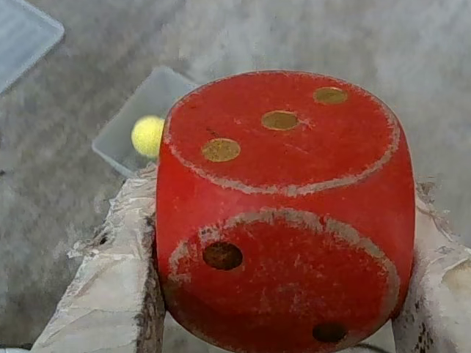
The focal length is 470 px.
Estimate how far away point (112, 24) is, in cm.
91.5
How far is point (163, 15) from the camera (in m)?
0.914
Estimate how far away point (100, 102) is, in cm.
84.8
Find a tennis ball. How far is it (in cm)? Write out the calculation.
Position in the image: (147, 129)
Edges: (142, 154), (150, 115)
Apparent span = √((150 − 142)² + (154 − 115)²) = 40 px
Actual span ≈ 6.5 cm
Distance = focal length × actual span / apparent span = 470 × 6.5 / 40 = 76.4 cm
